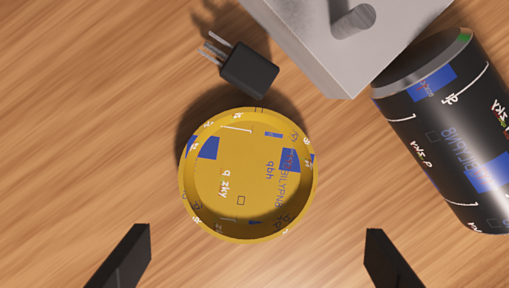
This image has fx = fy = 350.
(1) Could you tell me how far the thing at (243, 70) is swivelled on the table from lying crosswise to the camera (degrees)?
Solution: 33
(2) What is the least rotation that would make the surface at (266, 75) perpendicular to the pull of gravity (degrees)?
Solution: 0
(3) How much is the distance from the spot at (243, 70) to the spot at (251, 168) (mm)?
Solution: 70
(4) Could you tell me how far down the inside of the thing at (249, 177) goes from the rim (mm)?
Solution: 11
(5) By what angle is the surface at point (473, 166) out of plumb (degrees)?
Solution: 55
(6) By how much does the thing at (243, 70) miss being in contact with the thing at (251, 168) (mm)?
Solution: 5
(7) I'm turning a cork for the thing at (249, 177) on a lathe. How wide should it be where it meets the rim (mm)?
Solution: 88
